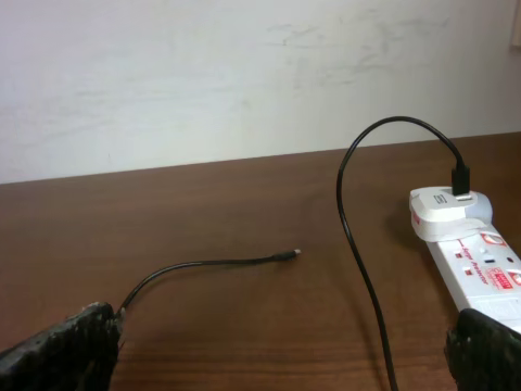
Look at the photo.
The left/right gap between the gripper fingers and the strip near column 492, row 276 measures 0.17 m to the right.
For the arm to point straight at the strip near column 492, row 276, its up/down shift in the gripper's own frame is 0.11 m down.
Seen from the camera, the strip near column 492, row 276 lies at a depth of 0.29 m.
